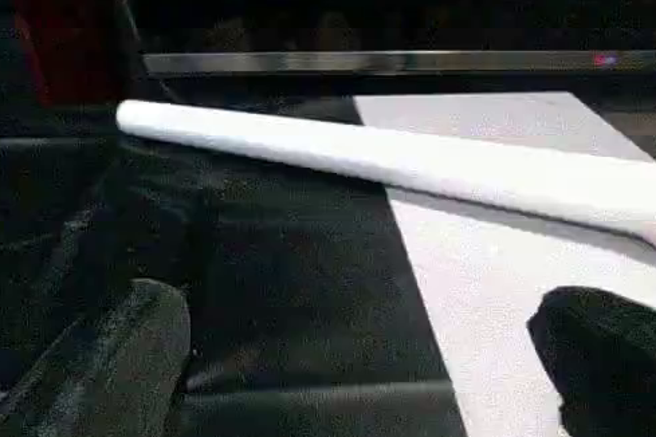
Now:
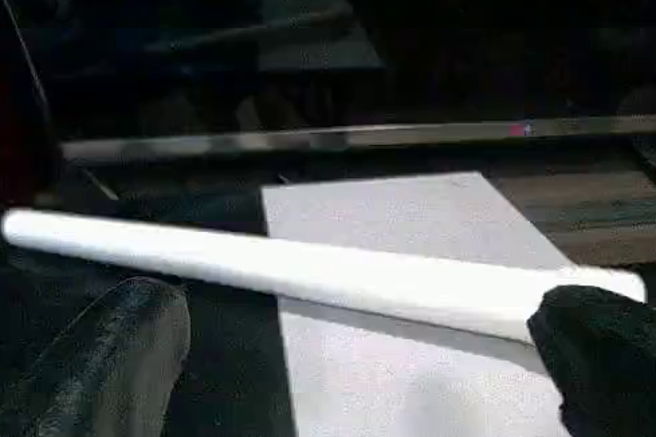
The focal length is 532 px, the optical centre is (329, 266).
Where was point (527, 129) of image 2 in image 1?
[609, 60]
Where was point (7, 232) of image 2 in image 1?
[121, 120]
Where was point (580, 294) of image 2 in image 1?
on the gripper
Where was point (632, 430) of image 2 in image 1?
on the gripper
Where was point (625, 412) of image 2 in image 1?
on the gripper
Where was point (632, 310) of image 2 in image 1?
on the gripper
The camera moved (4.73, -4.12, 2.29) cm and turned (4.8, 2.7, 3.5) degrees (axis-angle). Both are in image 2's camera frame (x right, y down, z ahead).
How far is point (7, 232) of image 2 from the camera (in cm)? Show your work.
Same point in image 1: (121, 120)
Lens distortion: small
Without the rotation = (121, 120) rotated by (-4.8, -2.7, -3.5) degrees = (88, 178)
Disparity in x = 88 - 7 = 81 px
Pixels from centre = 88 - 329 = -241 px
Depth = (focal length · move right - pixels from centre · move ahead) / disparity = (532 · 4.73 - (-241) · 2.29) / 81 = (2516.36 - (-551.89)) / 81 = 3068.25 / 81 = 37.9 cm
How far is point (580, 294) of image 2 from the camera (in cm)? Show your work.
Same point in image 1: it moves with the camera, so can't triangulate
Depth ≈ 8.9 cm
